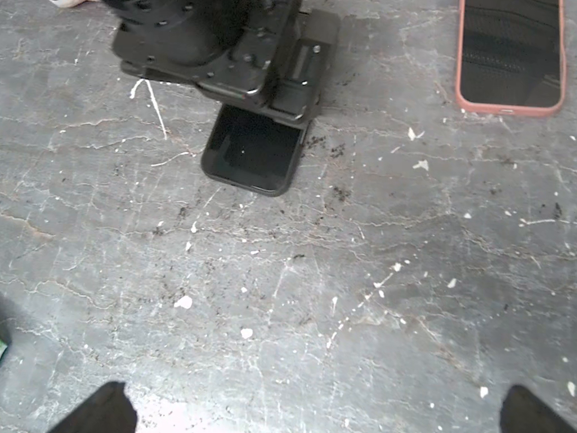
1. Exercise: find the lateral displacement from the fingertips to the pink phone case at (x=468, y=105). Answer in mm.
109 millimeters right
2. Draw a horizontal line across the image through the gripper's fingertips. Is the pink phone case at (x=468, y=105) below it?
no
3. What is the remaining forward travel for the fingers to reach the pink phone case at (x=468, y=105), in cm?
21.6 centimeters
